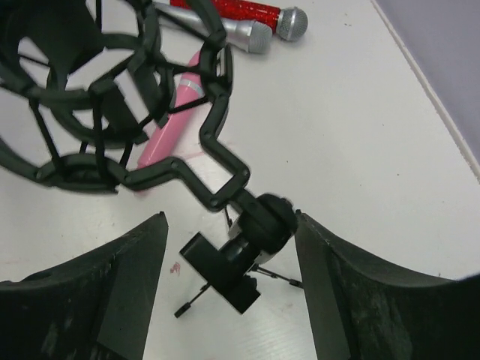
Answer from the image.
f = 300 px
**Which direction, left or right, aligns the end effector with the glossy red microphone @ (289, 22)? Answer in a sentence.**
That's right.

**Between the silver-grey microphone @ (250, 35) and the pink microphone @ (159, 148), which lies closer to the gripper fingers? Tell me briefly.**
Looks like the pink microphone.

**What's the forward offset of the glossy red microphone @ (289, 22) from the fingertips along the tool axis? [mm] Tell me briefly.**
Looks like 414 millimeters.

